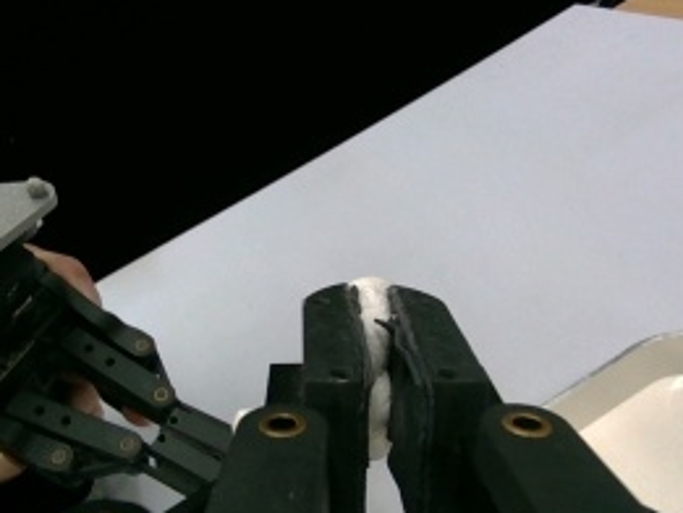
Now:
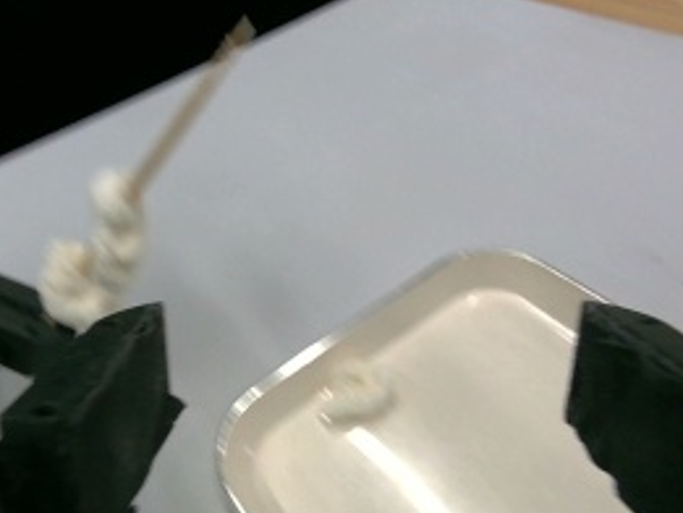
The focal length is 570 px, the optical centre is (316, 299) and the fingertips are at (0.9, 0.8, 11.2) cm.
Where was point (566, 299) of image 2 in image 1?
out of view
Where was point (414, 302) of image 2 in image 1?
[607, 384]
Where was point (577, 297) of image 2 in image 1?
out of view
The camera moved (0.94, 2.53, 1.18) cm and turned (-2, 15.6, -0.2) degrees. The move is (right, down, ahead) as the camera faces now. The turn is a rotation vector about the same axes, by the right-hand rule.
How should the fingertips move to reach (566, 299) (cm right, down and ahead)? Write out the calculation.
Same point in image 1: out of view, so can't triangulate
Depth ≈ 21.9 cm
Right of the camera = (x - centre x) · depth / focal length = (566 - 316) · 21.9 / 570 = 9.6 cm
Down from the camera = (y - centre y) · depth / focal length = (299 - 299) · 21.9 / 570 = 0.0 cm
From the fingertips = (right, down, depth) - fingertips = (9.6, 0.0, 21.9) - (0.9, 0.8, 11.2) = (8.7, -0.8, 10.7) cm
Between the fingers? no
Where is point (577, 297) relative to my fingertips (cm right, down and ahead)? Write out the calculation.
Same point in image 1: out of view, so can't triangulate
Depth ≈ 21.5 cm
Right of the camera = (x - centre x) · depth / focal length = (577 - 316) · 21.5 / 570 = 9.8 cm
Down from the camera = (y - centre y) · depth / focal length = (297 - 299) · 21.5 / 570 = -0.1 cm
From the fingertips = (right, down, depth) - fingertips = (9.8, -0.1, 21.5) - (0.9, 0.8, 11.2) = (8.9, -0.9, 10.3) cm
Between the fingers? no
